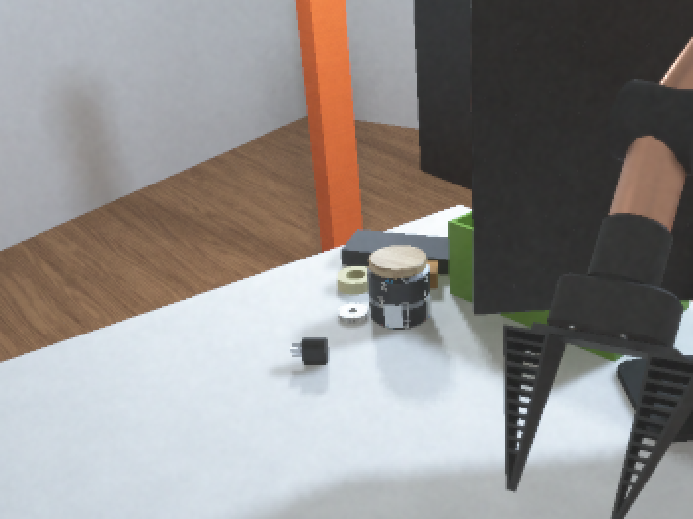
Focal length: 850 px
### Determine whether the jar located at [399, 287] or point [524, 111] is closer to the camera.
point [524, 111]

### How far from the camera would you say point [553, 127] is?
0.849 m

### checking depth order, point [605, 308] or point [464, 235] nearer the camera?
point [605, 308]

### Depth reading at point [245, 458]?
0.978 m

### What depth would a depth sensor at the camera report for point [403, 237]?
1.426 m

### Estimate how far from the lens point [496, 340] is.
1.161 m

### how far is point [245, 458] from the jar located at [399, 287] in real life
0.328 m

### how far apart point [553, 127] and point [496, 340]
0.397 m

